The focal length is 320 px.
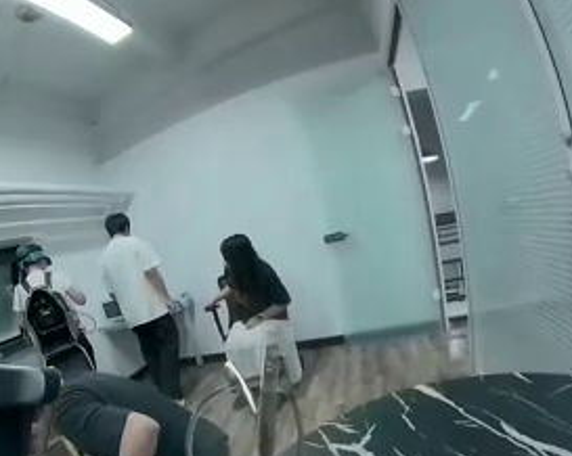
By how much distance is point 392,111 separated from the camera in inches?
108.03

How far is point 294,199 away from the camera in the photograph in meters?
2.920

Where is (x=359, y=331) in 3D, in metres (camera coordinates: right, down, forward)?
(0.686, 0.915, 2.752)

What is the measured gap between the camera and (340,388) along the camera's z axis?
6.530ft

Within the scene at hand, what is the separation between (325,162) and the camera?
9.409ft

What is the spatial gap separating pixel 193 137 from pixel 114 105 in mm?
1210

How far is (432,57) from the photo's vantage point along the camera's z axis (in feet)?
5.181

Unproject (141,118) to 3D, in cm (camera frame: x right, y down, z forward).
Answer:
(-153.0, -126.9, 336.2)

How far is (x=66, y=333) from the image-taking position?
5.765 feet

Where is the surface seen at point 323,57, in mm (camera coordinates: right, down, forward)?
(348, -1560, 2908)

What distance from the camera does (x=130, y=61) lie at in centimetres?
322.4

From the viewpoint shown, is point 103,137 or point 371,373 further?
point 103,137

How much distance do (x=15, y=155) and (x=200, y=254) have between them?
2.060 meters

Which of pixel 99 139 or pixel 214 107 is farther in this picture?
pixel 99 139

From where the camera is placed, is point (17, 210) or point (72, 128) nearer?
point (17, 210)

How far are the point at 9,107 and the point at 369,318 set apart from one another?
4007 mm

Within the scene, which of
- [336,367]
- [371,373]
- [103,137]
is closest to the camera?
[371,373]

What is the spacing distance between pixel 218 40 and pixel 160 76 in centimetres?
72.1

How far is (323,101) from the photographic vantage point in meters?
2.892

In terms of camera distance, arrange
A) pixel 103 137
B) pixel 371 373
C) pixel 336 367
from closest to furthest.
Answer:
1. pixel 371 373
2. pixel 336 367
3. pixel 103 137

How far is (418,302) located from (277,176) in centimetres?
166.8

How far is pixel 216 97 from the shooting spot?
3.144 metres

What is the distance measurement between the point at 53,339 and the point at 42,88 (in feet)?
8.972
